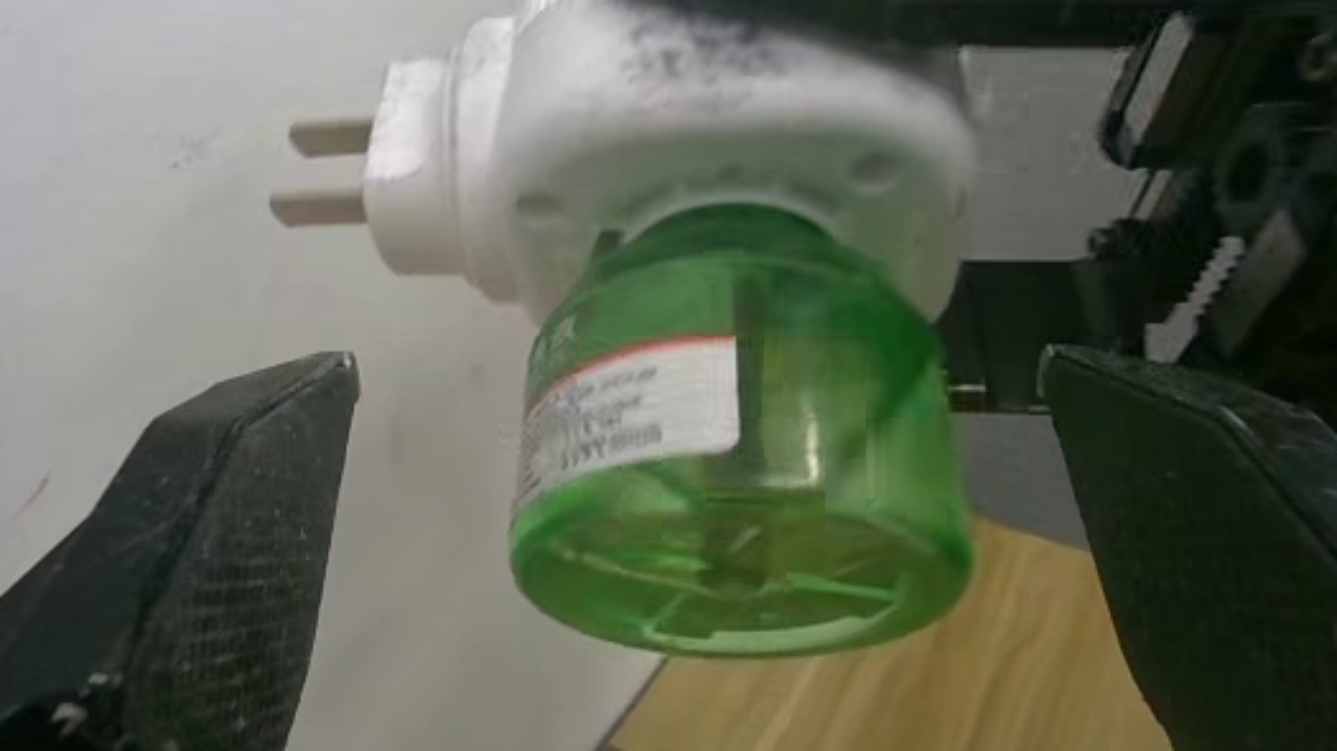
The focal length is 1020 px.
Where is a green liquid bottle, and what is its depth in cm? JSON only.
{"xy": [737, 451], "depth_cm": 8.2}
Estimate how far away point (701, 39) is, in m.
0.096
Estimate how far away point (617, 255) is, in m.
0.093
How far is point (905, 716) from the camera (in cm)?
38.8
